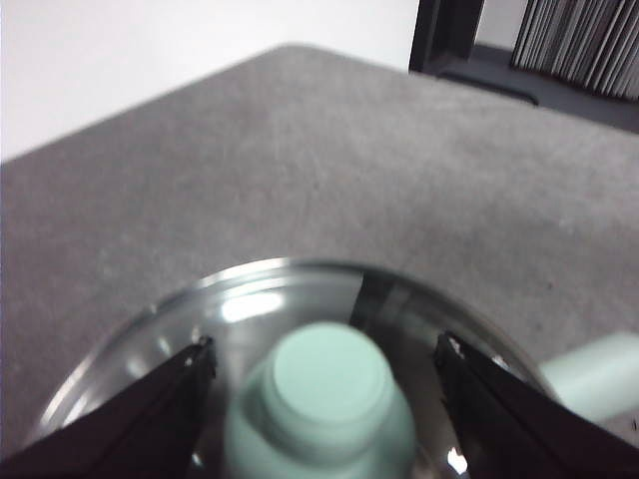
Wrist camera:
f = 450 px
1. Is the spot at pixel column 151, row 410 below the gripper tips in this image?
yes
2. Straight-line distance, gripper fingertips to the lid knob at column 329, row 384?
30 millimeters
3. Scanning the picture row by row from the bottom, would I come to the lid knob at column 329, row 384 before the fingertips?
yes
